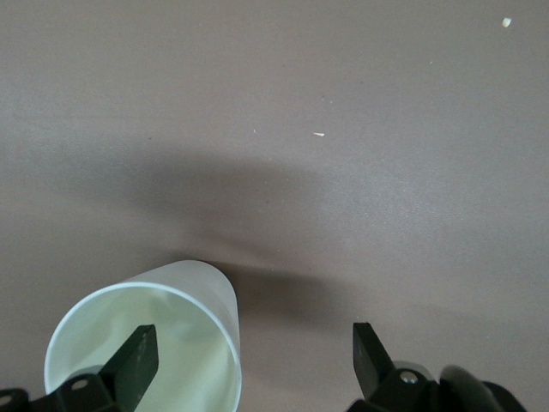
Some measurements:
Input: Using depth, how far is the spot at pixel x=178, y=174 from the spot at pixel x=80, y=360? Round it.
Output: approx 4 inches
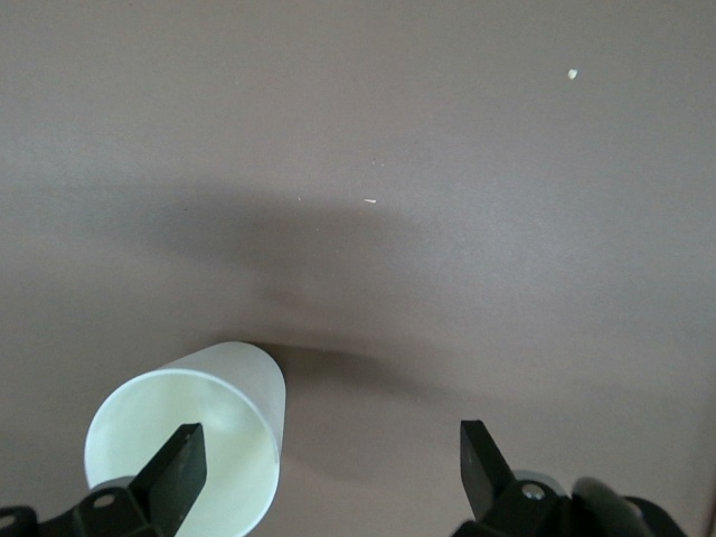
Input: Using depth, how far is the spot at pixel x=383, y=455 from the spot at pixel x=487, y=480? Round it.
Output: approx 6 inches
